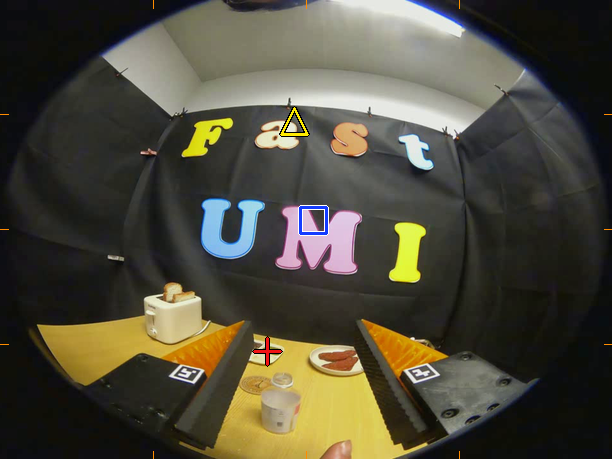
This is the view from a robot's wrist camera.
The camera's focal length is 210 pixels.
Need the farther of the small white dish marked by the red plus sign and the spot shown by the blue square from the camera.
The spot shown by the blue square is more distant.
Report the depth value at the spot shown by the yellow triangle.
Somewhere near 1042 mm.
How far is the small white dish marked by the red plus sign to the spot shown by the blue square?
Approximately 616 mm.
